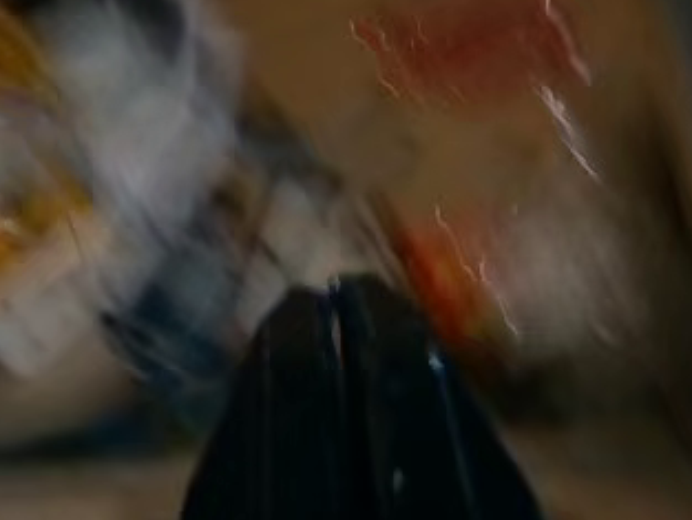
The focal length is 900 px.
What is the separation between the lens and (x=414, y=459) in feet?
0.251

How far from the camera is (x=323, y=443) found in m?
0.078

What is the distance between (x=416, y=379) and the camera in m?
0.083

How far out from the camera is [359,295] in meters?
0.095

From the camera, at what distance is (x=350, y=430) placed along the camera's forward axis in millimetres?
84

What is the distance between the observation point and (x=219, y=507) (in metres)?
0.073

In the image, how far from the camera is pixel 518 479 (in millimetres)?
77
